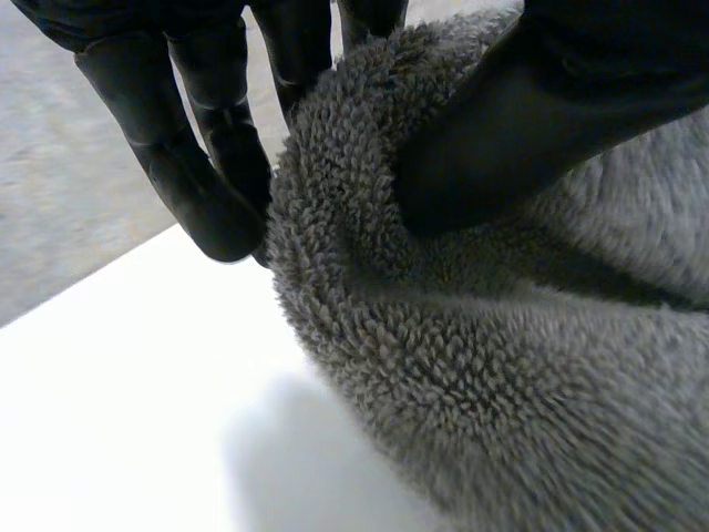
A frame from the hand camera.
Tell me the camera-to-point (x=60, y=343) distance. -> 37.1 cm
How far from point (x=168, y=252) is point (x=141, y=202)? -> 10.5 cm
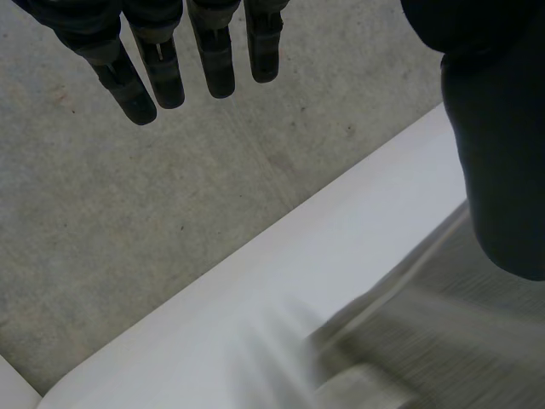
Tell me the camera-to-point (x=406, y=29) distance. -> 78.4 cm
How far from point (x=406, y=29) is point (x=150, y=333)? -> 84.4 cm
